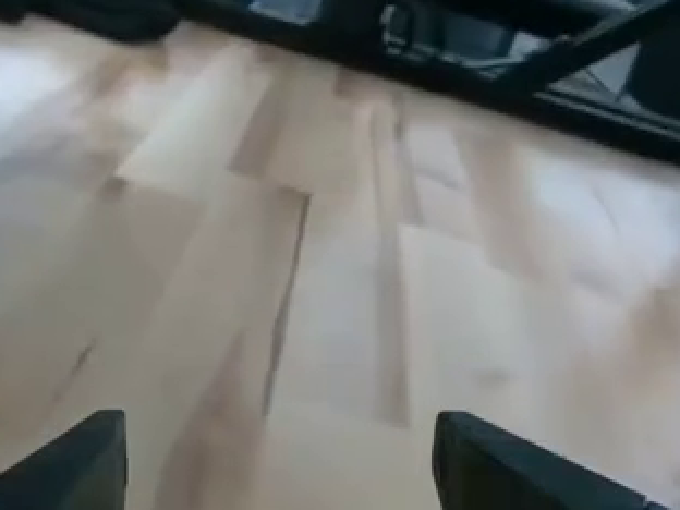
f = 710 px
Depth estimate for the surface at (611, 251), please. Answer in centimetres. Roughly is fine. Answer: 41 cm
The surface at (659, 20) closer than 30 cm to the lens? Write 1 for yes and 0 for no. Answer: 0
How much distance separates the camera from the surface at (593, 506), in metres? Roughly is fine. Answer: 0.08 m
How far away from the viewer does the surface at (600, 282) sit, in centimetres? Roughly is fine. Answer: 37 cm
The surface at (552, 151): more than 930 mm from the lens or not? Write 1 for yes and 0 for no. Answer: 0
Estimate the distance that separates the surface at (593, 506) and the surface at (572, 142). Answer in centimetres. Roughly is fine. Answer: 56 cm
